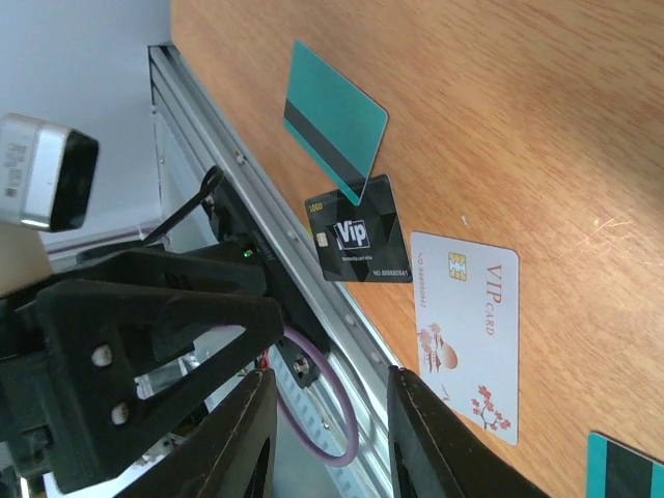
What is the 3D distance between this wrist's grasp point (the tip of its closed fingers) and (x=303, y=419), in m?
0.284

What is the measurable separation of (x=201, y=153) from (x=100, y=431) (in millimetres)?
320

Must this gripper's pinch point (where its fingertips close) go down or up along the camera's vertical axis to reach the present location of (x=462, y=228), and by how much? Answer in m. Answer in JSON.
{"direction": "up", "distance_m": 0.041}

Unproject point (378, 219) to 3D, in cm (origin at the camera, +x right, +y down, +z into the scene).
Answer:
(2.5, -1.3, 20.5)

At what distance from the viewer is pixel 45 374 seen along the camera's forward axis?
0.128 metres

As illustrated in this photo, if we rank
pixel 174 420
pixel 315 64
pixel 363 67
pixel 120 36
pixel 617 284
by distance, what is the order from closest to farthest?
pixel 617 284, pixel 174 420, pixel 363 67, pixel 315 64, pixel 120 36

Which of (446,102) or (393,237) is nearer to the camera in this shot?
(446,102)

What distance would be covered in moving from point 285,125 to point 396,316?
0.137 meters

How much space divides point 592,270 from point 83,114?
1.806ft

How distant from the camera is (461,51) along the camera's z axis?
0.142 m

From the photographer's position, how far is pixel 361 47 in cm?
18.3

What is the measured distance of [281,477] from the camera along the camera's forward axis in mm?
464

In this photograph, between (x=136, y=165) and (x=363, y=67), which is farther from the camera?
(x=136, y=165)

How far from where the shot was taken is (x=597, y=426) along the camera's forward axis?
0.135 m

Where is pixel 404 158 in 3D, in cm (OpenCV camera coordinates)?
(3.3, -3.8, 17.9)

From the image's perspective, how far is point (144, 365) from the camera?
0.165 metres

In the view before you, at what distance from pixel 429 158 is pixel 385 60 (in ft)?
0.153

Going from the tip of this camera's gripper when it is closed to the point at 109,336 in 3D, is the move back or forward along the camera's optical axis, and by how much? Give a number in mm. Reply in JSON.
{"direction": "forward", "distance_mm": 39}

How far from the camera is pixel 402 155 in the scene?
0.179m

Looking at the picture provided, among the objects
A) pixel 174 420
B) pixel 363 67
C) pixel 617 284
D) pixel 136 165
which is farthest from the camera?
pixel 136 165

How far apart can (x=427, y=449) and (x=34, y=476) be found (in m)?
0.146

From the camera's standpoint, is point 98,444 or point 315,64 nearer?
point 98,444

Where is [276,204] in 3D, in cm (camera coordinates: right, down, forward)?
(-3.9, -3.0, 30.1)

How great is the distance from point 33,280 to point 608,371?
21.2 centimetres

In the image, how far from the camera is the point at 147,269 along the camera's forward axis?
0.736ft

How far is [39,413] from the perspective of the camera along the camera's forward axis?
0.436 feet

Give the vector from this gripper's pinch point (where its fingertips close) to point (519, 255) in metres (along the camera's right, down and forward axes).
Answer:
(0.067, -0.030, 0.048)
